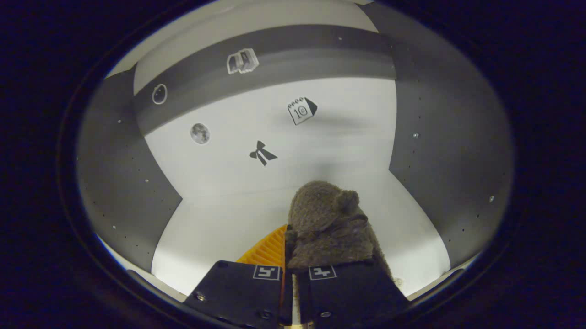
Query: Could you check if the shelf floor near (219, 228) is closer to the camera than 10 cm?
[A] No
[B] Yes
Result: [A]
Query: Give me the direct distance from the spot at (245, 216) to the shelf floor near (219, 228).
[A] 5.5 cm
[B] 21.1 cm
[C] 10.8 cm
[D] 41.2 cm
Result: [A]
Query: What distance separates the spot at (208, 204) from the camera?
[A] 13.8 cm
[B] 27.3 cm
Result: [B]
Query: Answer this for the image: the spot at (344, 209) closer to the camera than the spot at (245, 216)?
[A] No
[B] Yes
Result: [B]
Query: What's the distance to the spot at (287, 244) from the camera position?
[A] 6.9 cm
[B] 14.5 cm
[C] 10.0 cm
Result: [C]
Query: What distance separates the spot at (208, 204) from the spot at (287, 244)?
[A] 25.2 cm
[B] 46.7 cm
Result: [A]
